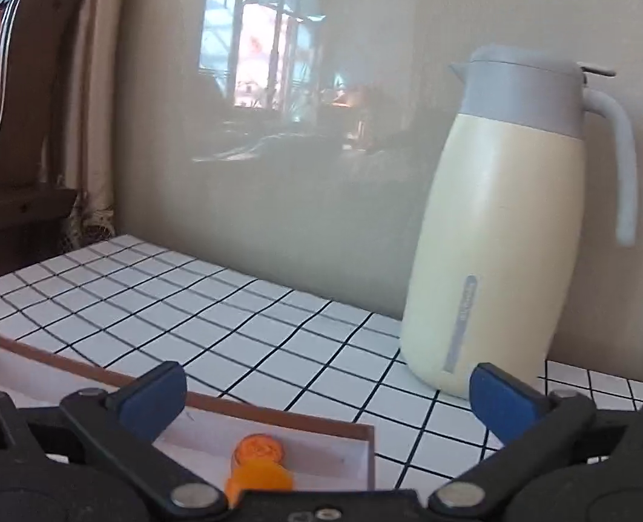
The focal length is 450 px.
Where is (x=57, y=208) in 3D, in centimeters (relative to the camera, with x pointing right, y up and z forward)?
(-37.6, 7.4, 56.4)

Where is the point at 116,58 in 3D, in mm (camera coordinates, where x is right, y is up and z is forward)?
(-316, 312, 594)

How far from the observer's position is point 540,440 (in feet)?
0.229

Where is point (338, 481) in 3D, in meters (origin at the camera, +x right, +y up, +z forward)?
(0.009, -0.128, 0.241)

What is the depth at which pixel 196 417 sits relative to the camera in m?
0.246

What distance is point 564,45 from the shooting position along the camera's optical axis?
35.4cm

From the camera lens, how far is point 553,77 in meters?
0.265

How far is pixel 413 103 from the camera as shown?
0.438 meters

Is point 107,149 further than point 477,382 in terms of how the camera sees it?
Yes

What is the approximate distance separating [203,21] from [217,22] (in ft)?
0.079

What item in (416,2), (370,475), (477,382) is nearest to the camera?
(477,382)

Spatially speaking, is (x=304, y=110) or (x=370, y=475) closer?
(x=370, y=475)

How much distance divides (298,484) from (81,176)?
577 millimetres

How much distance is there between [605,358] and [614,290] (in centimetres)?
7.7

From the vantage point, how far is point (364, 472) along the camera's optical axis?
218mm

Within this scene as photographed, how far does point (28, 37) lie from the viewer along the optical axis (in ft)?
1.546

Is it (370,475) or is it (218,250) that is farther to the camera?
(218,250)

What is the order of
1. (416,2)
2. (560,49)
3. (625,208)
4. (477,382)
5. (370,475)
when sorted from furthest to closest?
1. (416,2)
2. (560,49)
3. (625,208)
4. (370,475)
5. (477,382)

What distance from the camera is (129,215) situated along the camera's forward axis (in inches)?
25.79

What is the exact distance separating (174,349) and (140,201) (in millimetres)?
351

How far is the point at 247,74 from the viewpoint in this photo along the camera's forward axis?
1.678 feet

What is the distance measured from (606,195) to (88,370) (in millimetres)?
458

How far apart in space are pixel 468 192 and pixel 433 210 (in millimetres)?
39
